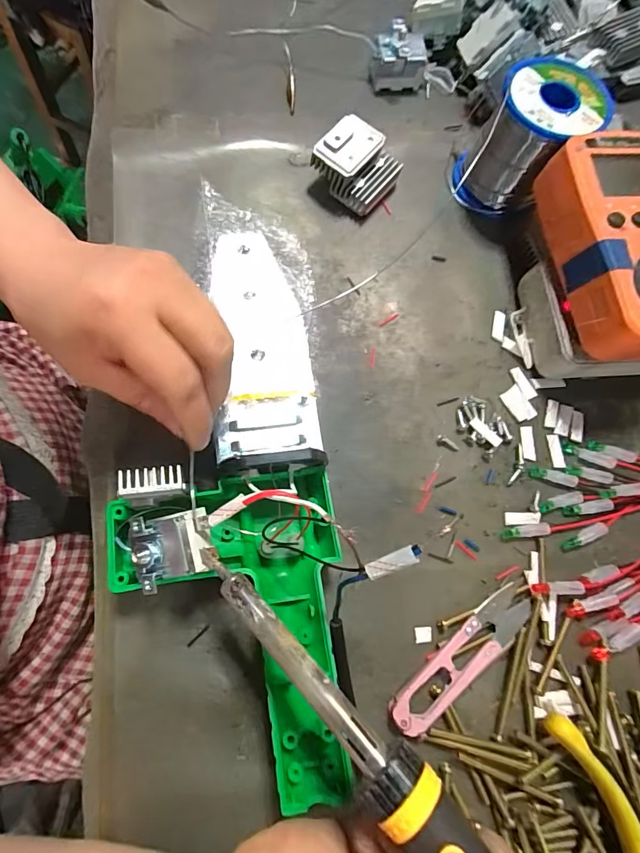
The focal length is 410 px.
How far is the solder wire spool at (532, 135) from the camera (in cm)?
27.5
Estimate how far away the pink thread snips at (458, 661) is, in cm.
22.1
